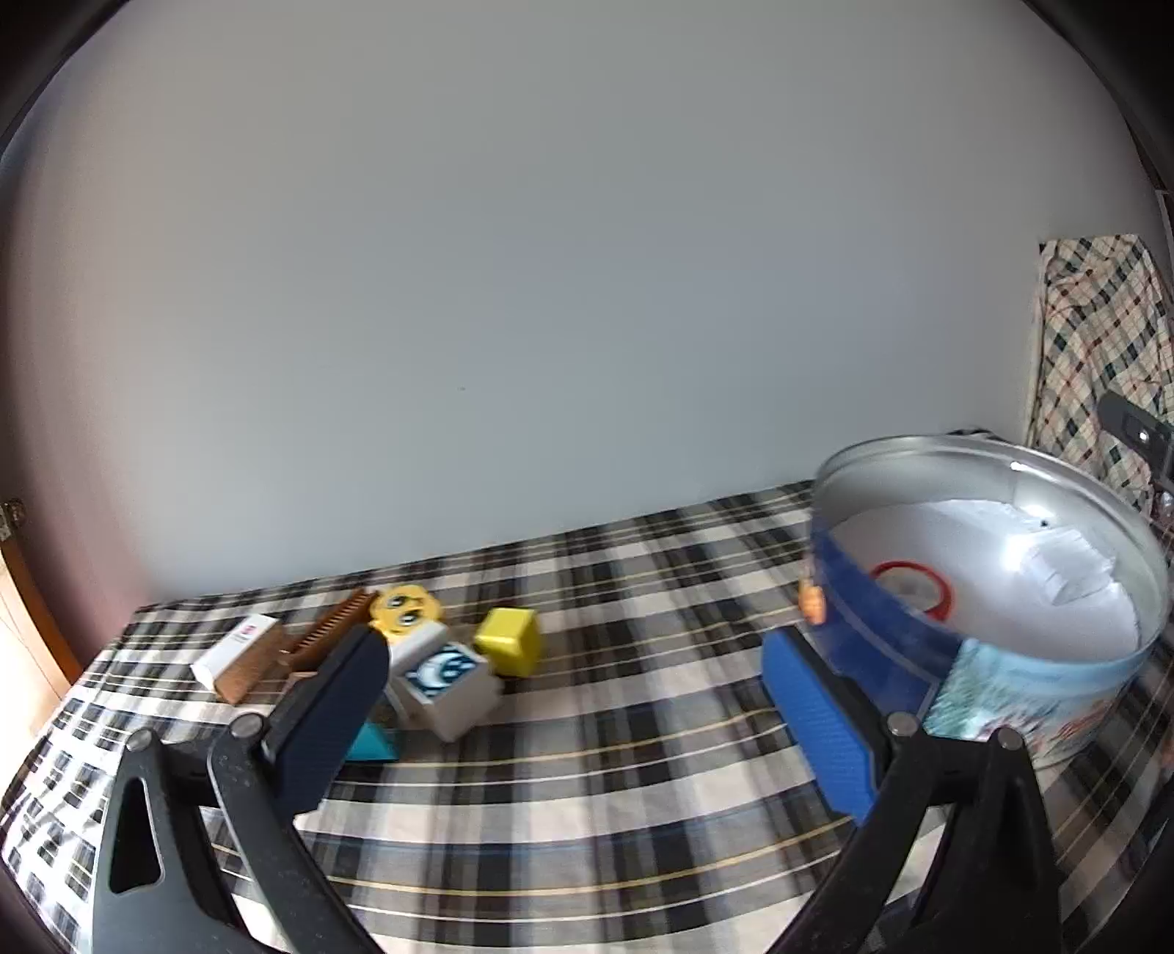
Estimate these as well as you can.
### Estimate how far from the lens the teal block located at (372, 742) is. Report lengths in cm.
17.7 cm

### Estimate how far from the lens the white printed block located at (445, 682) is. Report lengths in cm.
19.6 cm

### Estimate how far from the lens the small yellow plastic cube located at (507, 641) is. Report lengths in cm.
22.5 cm

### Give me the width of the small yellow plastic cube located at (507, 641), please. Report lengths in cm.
4.0 cm

